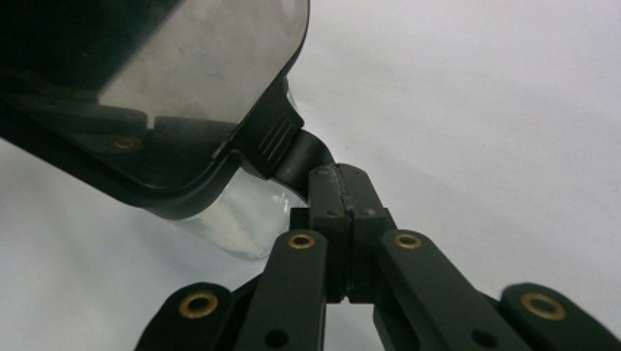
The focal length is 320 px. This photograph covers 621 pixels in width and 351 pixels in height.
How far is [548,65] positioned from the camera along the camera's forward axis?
0.574 feet

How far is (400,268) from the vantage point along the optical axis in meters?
0.061

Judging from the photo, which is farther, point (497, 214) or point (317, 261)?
point (497, 214)

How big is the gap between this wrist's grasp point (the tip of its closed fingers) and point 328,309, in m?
0.064

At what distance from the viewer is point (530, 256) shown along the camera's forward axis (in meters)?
0.134

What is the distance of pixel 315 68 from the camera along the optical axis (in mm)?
221

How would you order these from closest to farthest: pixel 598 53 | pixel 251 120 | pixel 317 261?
1. pixel 317 261
2. pixel 251 120
3. pixel 598 53

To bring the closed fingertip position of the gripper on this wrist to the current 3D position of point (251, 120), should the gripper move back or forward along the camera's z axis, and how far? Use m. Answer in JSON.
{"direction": "back", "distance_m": 0.024}

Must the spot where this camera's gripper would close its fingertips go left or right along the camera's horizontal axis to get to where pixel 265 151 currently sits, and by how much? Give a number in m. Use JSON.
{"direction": "left", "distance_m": 0.022}

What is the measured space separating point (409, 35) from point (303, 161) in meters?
0.160

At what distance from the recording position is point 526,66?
0.178m

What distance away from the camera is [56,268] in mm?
199

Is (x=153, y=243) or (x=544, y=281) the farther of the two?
(x=153, y=243)

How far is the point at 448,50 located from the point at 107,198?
0.802 feet

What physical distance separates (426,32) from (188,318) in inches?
8.68

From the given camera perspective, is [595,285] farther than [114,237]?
No

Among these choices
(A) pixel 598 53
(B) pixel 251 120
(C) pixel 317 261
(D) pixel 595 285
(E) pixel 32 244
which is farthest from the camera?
(E) pixel 32 244

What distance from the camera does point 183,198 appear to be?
96 millimetres

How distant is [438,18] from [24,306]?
1.050 ft

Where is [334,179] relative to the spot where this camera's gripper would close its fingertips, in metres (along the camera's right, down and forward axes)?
(-0.001, -0.005, -0.018)

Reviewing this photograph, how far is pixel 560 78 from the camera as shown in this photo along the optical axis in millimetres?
169

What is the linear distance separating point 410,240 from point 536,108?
0.142 m

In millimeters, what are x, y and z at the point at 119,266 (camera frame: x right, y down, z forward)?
(-112, 54, 187)

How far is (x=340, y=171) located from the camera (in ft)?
0.324

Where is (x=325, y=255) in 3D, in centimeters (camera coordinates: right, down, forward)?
(0.3, 1.7, 6.6)

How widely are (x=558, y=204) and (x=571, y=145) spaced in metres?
0.032

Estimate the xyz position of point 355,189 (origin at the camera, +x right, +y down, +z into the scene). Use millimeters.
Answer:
(13, 4, 89)
